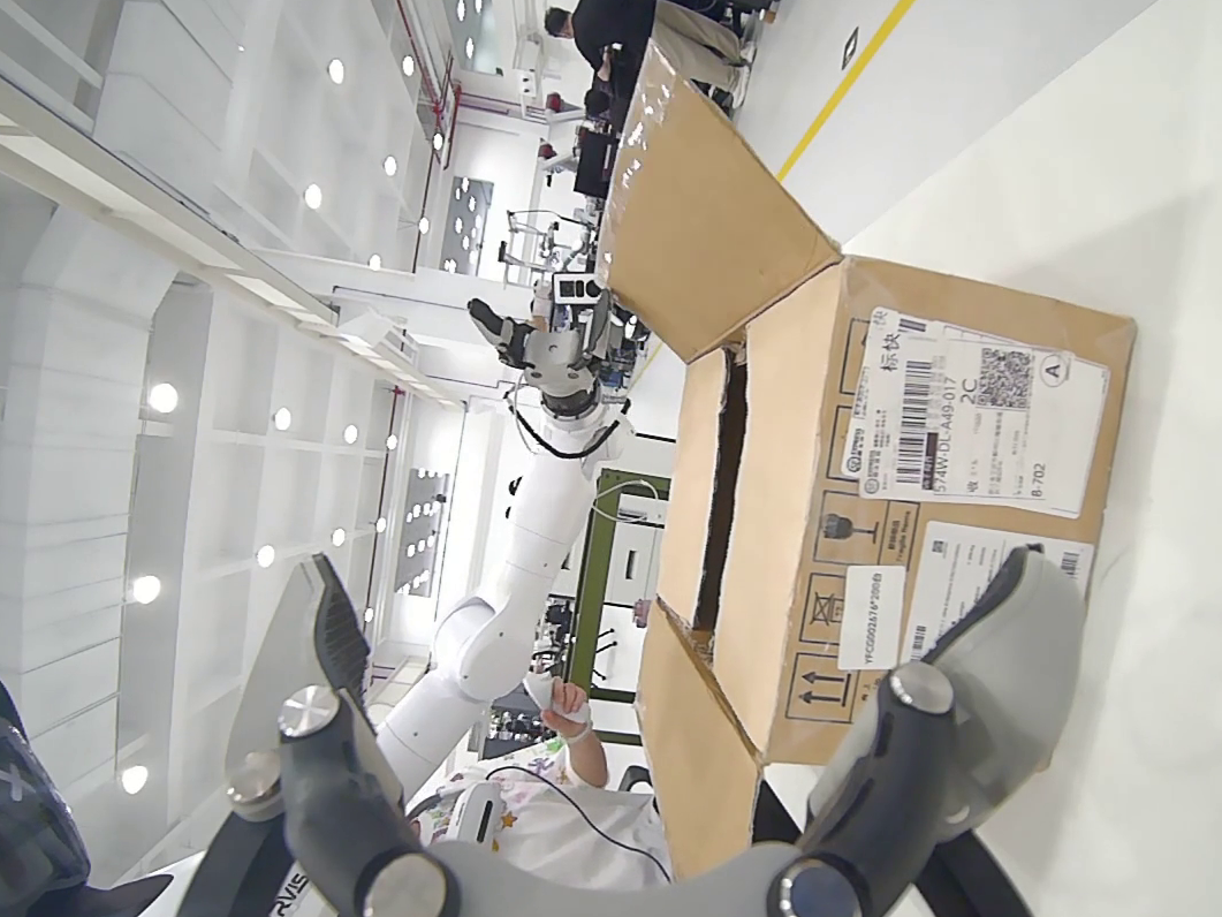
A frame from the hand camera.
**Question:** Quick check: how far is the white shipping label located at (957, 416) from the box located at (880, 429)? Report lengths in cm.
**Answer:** The distance is about 4.2 cm.

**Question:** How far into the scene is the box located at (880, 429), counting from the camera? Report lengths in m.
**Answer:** 0.251 m.

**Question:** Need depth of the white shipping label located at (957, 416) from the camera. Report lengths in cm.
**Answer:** I'd say 25.7 cm.

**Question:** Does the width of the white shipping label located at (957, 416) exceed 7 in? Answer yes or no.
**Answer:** no

